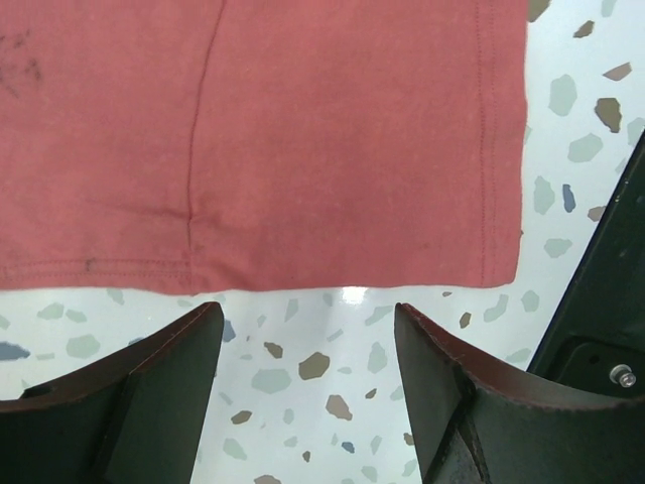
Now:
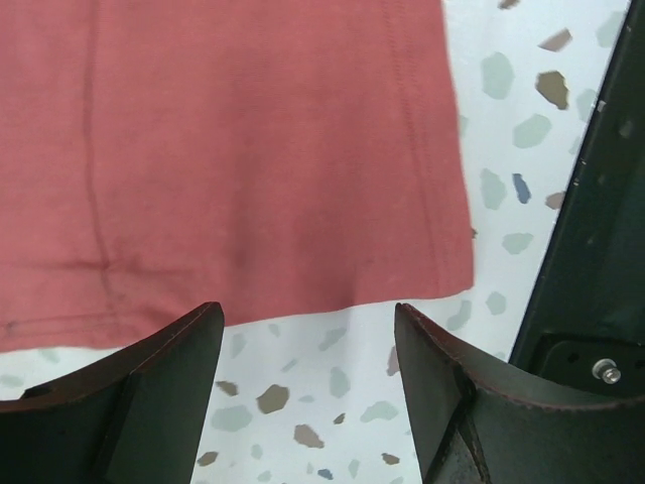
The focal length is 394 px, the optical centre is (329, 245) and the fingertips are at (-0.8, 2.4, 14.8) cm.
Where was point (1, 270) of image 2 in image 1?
[94, 208]
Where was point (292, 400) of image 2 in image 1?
[331, 370]
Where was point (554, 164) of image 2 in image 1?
[600, 180]
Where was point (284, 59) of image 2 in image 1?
[383, 54]
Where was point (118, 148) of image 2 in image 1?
[222, 111]
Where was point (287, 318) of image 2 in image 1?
[342, 289]
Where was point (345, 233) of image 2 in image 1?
[408, 217]
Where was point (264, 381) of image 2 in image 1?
[309, 348]
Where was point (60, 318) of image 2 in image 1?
[138, 260]
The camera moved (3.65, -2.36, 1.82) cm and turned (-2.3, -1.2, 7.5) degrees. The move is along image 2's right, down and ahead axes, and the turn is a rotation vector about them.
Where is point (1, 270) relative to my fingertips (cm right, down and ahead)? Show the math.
Same point in image 1: (94, 208)
Lens distortion: small
Corrected for the turn = (94, 208) rotated by (2.3, 1.2, -7.5) degrees = (101, 223)
Parallax in x = 101 - 1 = 100 px
Pixels from centre = 101 - 329 = -228 px
Depth = (focal length × move right - pixels from centre × move ahead) / parallax = (394 × 3.65 - (-228) × 1.82) / 100 = (1438.1 - (-414.96)) / 100 = 1853.06 / 100 = 18.5 cm
Right of the camera ≈ -15.6 cm
Down from the camera ≈ 1.2 cm
Offset = (right, down, depth) - fingertips = (-15.6, 1.2, 18.5) - (-0.8, 2.4, 14.8) = (-14.8, -1.2, 3.7) cm
Between the fingers? no
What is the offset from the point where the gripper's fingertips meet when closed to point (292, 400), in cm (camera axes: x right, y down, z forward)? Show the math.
Same point in image 1: (331, 370)
Lens distortion: small
Corrected for the turn = (331, 370) rotated by (2.3, 1.2, -7.5) degrees = (354, 351)
Parallax in x = 354 - 292 = 62 px
Pixels from centre = 354 - 329 = 25 px
Depth = (focal length × move right - pixels from centre × move ahead) / parallax = (394 × 3.65 - 25 × 1.82) / 62 = (1438.1 - 45.5) / 62 = 1392.6 / 62 = 22.5 cm
Right of the camera = (x - centre x) × depth / focal length = (292 - 329) × 22.5 / 394 = -2.1 cm
Down from the camera = (y - centre y) × depth / focal length = (400 - 245) × 22.5 / 394 = 8.9 cm
Offset = (right, down, depth) - fingertips = (-2.1, 8.9, 22.5) - (-0.8, 2.4, 14.8) = (-1.3, 6.5, 7.7) cm
Between the fingers? no
